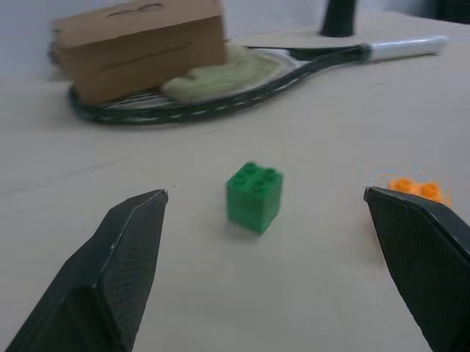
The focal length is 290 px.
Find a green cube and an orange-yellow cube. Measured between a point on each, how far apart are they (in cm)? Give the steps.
Green cube: pixel (254, 196), depth ≈ 18.9 cm
Orange-yellow cube: pixel (418, 188), depth ≈ 18.6 cm
Gap across the image ≈ 10.6 cm
Depth gap = 18.9 - 18.6 = 0.3 cm
Distance = √(gap across the image² + depth gap²) = √(10.6² + 0.3²) = 10.6 cm
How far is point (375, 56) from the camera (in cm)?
47.0
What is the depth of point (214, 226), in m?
0.21
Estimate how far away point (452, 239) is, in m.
0.06
